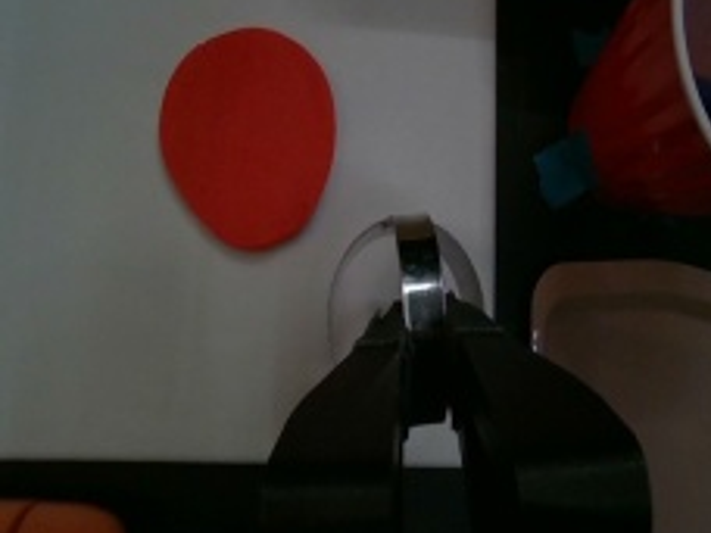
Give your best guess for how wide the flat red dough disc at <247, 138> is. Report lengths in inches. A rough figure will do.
3 inches.
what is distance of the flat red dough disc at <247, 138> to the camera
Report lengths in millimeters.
218 millimeters.
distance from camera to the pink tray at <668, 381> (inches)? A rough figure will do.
9 inches.
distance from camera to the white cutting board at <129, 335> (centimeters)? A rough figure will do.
21 centimeters.
